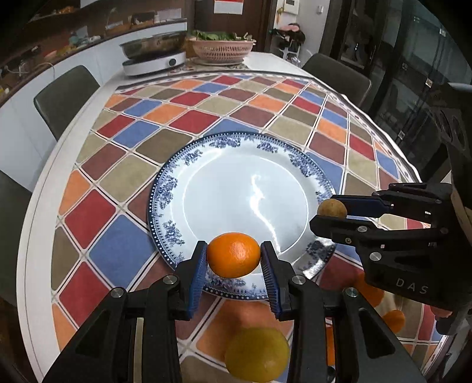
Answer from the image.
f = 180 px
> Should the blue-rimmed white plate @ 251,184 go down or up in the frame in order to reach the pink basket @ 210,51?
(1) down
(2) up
(2)
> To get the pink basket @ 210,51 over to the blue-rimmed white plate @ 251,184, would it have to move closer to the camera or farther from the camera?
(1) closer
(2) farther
(1)
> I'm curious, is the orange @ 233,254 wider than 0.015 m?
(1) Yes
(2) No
(1)
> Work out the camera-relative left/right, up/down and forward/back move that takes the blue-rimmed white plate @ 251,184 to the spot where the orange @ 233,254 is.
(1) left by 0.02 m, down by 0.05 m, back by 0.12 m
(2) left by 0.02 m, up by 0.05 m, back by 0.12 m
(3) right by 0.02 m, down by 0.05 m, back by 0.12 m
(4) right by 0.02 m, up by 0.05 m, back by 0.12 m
(1)
